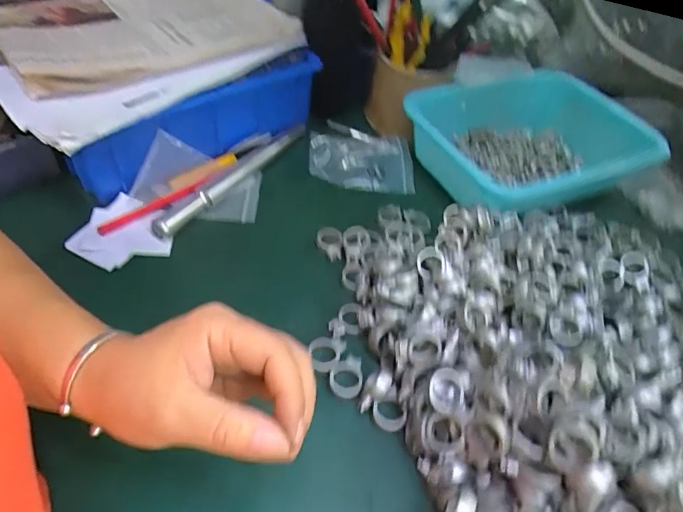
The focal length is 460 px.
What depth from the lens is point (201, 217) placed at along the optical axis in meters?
0.472

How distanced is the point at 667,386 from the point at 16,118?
0.546m

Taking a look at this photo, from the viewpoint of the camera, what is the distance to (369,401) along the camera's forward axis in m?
0.334

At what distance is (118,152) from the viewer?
0.452 metres

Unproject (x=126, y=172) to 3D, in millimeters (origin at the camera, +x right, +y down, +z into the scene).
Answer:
(-224, -88, 482)

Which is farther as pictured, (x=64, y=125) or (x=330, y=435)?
(x=64, y=125)

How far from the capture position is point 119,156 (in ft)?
1.500

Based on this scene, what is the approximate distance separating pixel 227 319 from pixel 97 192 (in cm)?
34.0

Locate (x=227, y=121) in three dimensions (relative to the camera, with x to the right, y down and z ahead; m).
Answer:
(-0.132, -0.156, 0.535)

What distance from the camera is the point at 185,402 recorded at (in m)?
0.204

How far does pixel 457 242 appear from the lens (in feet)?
1.399

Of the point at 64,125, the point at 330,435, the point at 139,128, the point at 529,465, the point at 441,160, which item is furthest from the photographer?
the point at 441,160

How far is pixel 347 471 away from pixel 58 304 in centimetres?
21.0

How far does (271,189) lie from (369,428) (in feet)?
0.975

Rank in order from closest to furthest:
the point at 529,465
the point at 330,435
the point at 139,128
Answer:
the point at 529,465 → the point at 330,435 → the point at 139,128

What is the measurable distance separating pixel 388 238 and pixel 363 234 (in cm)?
3.2

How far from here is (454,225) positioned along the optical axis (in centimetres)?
44.1

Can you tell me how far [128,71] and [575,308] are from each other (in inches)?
18.17

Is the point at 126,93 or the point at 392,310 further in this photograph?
the point at 126,93

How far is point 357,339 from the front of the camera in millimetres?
377

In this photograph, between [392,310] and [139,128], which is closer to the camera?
[392,310]

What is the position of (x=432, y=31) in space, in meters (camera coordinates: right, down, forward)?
(0.091, -0.224, 0.457)

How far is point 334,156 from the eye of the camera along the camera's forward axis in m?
0.547
